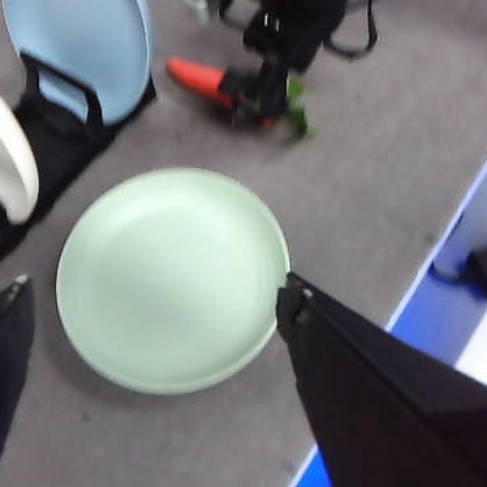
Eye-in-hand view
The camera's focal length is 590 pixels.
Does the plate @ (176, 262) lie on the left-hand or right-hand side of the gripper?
right
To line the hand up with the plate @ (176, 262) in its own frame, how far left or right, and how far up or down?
right: 0.016 meters / down: 0.184 meters
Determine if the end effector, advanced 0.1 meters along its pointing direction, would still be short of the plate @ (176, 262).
yes
